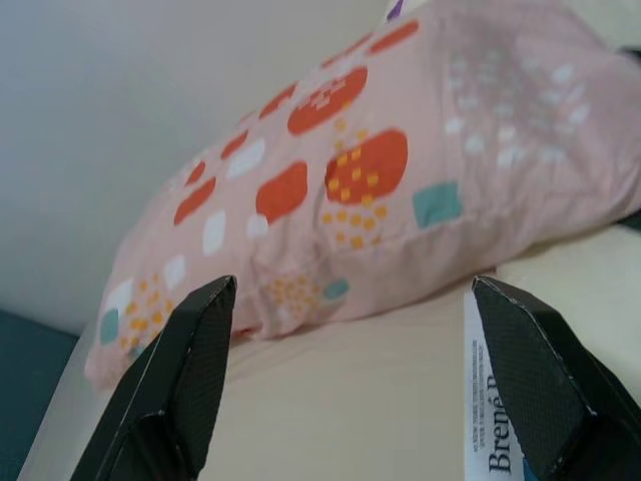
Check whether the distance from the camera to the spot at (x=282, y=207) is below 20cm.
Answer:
Nope
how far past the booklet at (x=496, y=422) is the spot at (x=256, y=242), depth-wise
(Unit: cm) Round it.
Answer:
11
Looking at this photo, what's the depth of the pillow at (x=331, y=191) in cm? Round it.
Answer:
33
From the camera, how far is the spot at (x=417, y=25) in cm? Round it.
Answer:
39
